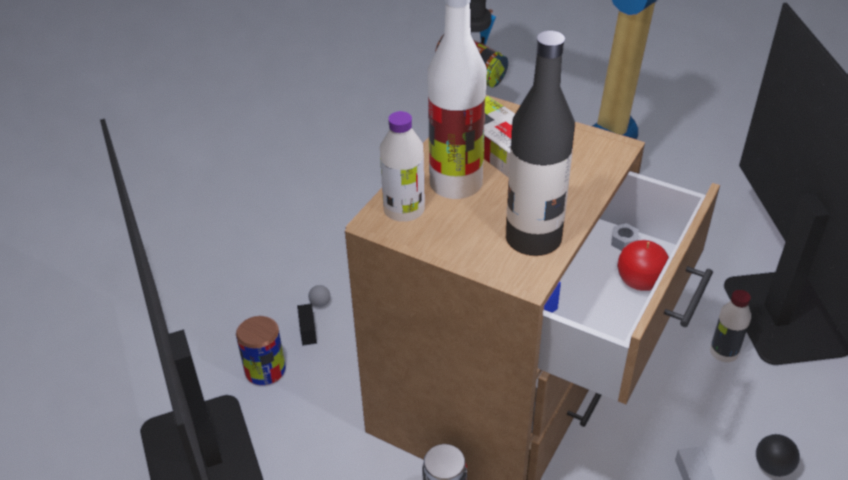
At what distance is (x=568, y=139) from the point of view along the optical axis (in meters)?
1.100

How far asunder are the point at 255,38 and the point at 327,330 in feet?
3.563

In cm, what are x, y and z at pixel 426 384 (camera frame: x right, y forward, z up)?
(0.4, 138.5, -21.5)

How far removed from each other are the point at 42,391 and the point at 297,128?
0.860m

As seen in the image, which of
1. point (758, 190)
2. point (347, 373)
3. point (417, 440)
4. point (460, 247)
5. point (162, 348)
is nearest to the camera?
point (162, 348)

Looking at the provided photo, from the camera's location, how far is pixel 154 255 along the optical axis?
1.896 m

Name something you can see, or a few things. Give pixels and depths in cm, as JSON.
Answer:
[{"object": "monitor", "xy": [800, 199], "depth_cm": 157.4}, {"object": "box", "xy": [306, 324], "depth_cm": 169.6}]

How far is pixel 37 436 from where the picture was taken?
1575 millimetres

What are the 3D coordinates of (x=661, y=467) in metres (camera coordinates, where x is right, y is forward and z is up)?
(0.385, 1.510, -0.369)

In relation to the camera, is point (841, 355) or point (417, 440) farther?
point (841, 355)

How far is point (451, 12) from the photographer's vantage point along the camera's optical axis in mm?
1132

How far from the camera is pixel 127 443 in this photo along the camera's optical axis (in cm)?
156.2

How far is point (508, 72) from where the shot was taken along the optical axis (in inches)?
93.25

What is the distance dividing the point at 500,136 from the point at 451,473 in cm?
49.8

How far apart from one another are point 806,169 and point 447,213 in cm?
70.5

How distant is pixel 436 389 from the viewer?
1380 millimetres

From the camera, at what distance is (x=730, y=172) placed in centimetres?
205.9
